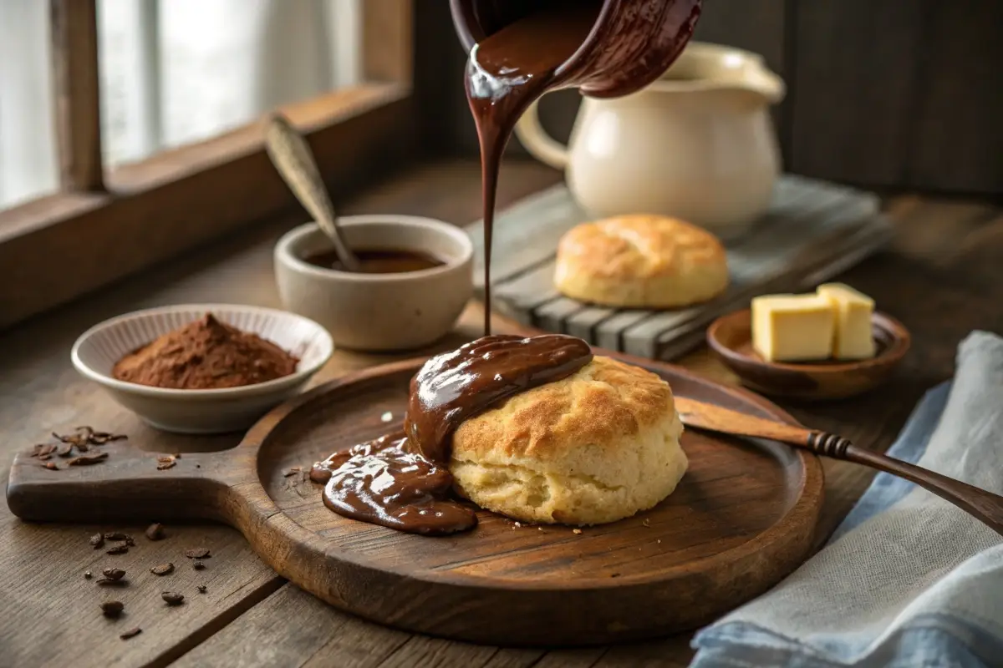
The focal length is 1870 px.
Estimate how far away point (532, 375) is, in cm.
80.7
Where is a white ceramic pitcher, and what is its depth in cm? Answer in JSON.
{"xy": [675, 142], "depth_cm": 108.0}
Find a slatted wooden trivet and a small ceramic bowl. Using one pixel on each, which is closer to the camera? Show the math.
Slatted wooden trivet: at (753, 265), depth ≈ 107.2 cm
Small ceramic bowl: at (201, 402), depth ≈ 85.7 cm
Comparison: 85.7 < 107.2
Closer: small ceramic bowl
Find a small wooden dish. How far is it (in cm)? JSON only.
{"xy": [809, 372], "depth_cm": 91.7}
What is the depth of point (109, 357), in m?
0.899
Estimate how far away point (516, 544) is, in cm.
77.4
